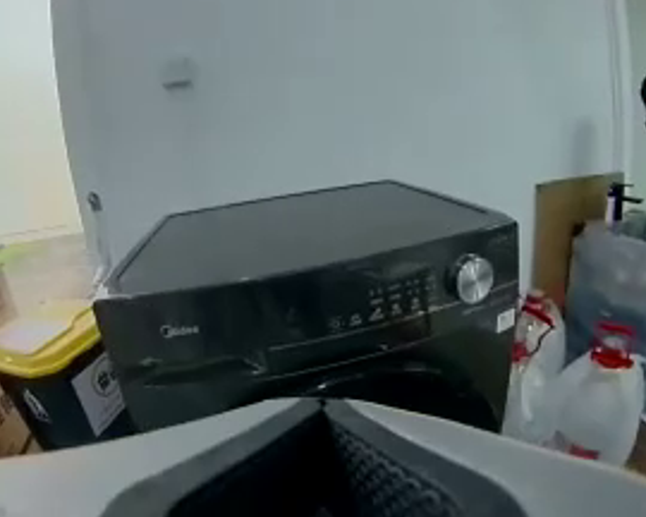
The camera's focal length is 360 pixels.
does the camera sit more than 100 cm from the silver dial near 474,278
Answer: Nope
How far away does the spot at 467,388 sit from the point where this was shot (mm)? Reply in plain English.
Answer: From the viewpoint of this photo, the spot at 467,388 is 523 mm away.
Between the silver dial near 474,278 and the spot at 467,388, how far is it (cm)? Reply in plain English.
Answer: Going straight from the spot at 467,388 to the silver dial near 474,278 covers 18.6 cm.
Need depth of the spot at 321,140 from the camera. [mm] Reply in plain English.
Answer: Seen from the camera, the spot at 321,140 lies at a depth of 1106 mm.
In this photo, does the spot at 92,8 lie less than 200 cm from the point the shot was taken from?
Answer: Yep
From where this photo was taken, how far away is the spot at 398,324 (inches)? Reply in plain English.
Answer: Relative to the camera, the spot at 398,324 sits at a depth of 18.2 in.
